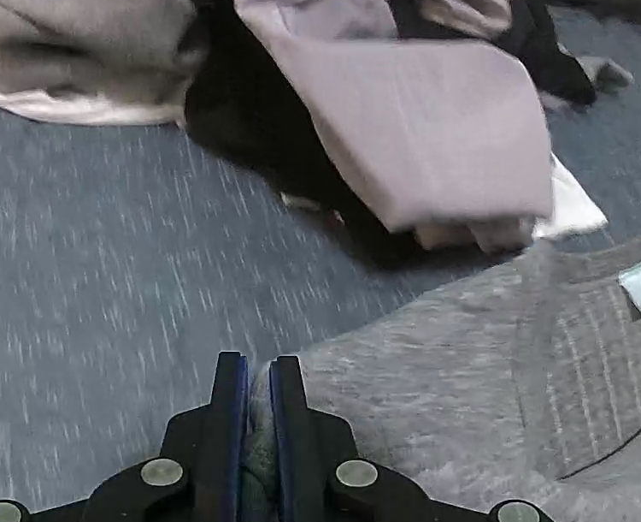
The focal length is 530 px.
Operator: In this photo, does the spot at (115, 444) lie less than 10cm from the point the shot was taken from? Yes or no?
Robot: no
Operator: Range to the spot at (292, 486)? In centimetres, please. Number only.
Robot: 7.6
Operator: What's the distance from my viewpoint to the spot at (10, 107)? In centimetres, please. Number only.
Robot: 30.5
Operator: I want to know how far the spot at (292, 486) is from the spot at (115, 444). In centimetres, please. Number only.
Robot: 16.5
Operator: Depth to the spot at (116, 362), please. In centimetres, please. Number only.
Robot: 23.2
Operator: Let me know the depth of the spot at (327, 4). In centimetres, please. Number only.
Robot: 22.8
